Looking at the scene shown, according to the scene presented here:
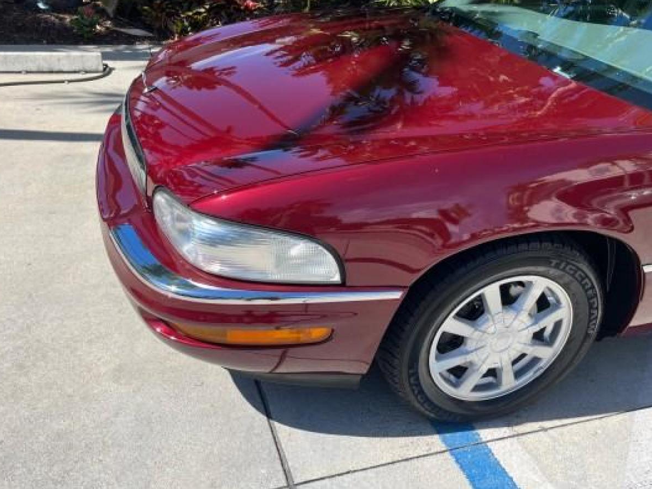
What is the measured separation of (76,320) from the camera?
285 cm

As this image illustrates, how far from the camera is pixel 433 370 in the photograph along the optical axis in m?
2.31

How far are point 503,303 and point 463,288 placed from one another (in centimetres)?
28

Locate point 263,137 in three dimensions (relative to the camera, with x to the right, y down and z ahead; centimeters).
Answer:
(-20, -35, 215)

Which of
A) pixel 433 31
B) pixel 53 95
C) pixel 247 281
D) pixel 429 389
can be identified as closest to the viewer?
pixel 247 281

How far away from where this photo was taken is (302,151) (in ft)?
6.68

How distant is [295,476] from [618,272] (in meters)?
1.32

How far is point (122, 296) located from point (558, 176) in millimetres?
1935

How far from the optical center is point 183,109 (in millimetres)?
2419

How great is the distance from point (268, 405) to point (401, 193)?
1.05 meters

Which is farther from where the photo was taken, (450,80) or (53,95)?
(53,95)

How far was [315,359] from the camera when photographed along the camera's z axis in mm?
2122

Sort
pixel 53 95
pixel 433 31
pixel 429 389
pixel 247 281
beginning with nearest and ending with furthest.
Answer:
1. pixel 247 281
2. pixel 429 389
3. pixel 433 31
4. pixel 53 95

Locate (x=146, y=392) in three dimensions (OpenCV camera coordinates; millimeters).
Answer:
(-675, 554, 2519)

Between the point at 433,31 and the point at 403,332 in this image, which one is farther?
the point at 433,31

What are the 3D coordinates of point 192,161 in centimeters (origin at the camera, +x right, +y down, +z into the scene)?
(-42, -26, 209)

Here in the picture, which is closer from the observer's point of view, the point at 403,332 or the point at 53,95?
the point at 403,332

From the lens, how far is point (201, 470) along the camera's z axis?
7.35ft

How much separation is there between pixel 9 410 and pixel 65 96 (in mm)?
3531

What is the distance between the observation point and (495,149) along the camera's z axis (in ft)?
6.69

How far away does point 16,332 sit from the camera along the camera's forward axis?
276cm

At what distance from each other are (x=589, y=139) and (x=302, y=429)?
138 centimetres

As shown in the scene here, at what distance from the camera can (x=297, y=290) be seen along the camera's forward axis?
1.96 m
